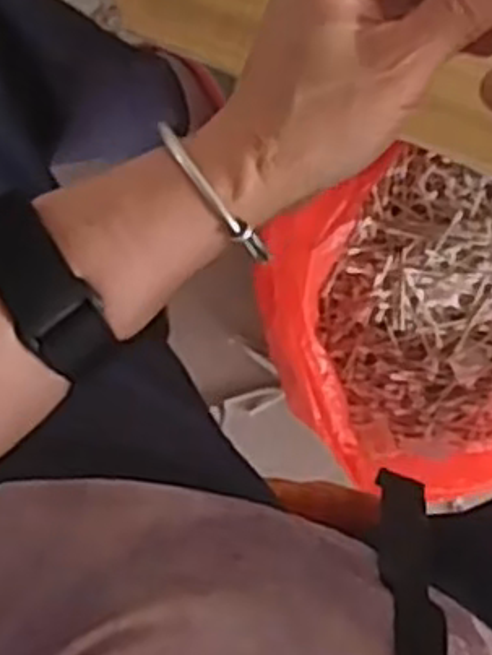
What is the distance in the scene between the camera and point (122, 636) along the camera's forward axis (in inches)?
14.25

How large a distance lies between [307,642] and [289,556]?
4.1 centimetres

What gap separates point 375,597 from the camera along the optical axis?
1.304 ft

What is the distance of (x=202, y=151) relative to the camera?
328mm

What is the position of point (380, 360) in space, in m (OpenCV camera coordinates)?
(0.119, 0.027, 0.875)

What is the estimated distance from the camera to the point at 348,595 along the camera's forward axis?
1.268ft

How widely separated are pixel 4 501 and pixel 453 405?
20.19 inches

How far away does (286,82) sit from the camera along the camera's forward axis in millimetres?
322

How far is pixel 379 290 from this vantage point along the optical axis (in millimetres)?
856

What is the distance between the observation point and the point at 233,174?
1.065 ft

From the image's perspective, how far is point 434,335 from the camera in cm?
85.7

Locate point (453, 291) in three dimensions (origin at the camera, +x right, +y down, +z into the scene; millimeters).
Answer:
(179, -31, 848)

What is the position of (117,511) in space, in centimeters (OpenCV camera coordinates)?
(-5.5, 7.8, 44.6)

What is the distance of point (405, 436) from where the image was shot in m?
0.869

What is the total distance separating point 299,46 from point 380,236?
53.7cm
